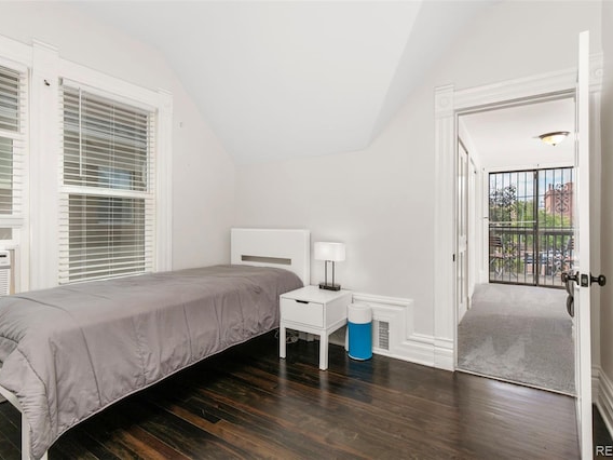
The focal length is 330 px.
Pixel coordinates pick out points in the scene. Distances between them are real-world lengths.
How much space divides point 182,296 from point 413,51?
2.39 metres

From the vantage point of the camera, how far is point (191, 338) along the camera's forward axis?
2166mm

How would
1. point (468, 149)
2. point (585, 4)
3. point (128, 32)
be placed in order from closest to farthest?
1. point (585, 4)
2. point (128, 32)
3. point (468, 149)

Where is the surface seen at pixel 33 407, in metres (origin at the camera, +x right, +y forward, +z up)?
(-1.14, 1.42, -0.74)

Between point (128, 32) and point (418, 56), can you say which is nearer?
point (418, 56)

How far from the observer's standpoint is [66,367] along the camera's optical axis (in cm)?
157

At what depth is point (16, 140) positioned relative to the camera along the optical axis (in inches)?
92.4

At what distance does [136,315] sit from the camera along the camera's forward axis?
1.91m

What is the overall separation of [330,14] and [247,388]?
2.69 metres

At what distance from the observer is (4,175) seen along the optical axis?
2.29 m

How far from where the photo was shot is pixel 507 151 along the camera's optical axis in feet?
19.2

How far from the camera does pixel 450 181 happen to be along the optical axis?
8.50ft

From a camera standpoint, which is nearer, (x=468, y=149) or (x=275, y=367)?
(x=275, y=367)

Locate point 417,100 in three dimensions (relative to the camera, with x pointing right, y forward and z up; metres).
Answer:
(0.94, 2.75, 1.10)

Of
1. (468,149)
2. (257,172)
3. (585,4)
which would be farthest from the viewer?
(468,149)

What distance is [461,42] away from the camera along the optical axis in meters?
2.57

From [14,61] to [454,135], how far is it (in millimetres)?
3201

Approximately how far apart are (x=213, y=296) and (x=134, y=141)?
1735 millimetres

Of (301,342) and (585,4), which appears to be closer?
(585,4)

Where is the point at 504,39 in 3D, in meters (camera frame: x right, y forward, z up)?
(1.49, 2.40, 1.43)

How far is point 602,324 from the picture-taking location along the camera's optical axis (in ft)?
6.83

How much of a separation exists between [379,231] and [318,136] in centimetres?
109

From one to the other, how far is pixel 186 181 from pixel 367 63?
2.13m
